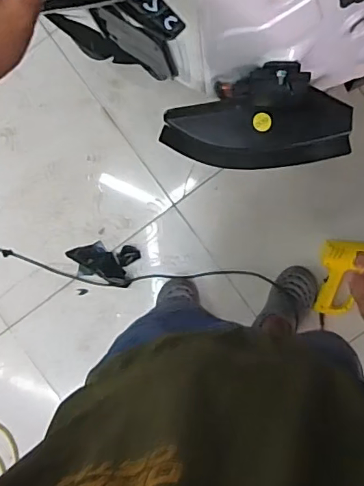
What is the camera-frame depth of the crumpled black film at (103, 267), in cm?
139.2
